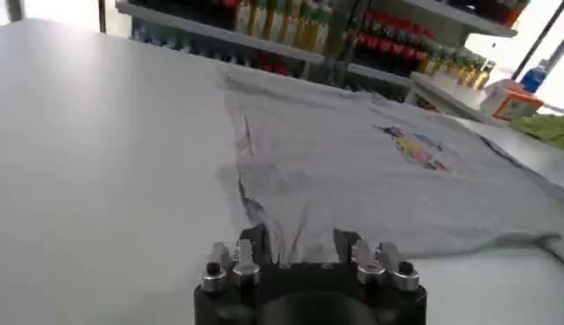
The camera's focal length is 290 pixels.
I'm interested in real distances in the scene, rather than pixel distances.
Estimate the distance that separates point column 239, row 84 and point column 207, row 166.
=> 0.256 m
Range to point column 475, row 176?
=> 0.467 m
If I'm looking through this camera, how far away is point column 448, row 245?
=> 0.289 m
